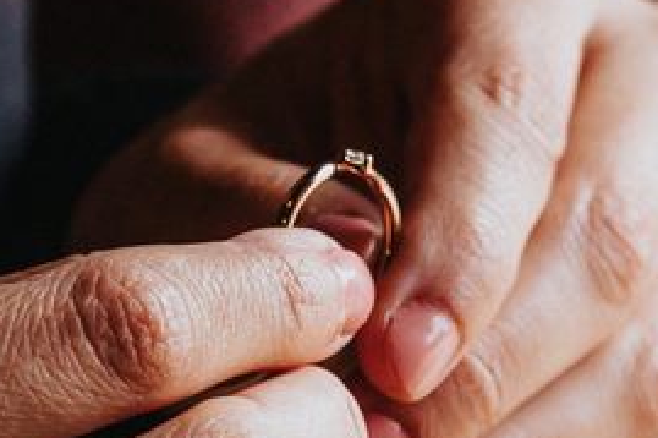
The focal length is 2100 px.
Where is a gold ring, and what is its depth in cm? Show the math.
Location: (370, 189)
Edges: (302, 177), (399, 219)
Size in the image = sqrt((399 - 302)**2 + (219 - 177)**2) = 106 px
Real size ~ 1.6 cm
Depth = focal length * real size / size in the image = 2100 * 1.6 / 106 = 31.7 cm
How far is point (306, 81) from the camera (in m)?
0.384
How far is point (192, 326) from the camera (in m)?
0.284
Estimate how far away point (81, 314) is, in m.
0.281
